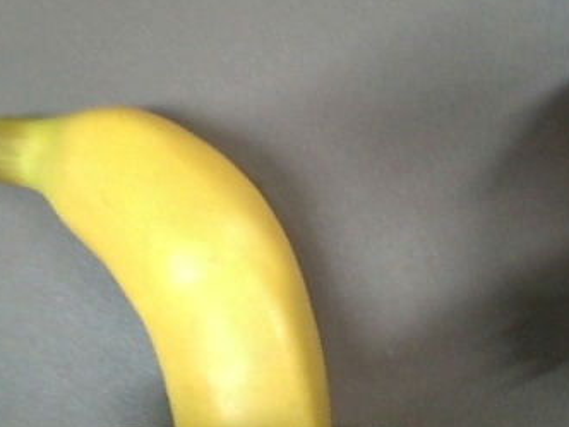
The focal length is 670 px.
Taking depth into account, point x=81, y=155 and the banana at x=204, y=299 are 5 cm apart.
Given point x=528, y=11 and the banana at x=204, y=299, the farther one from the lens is point x=528, y=11.
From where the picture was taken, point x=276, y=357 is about 14 cm away.
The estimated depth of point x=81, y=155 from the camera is 15 cm.
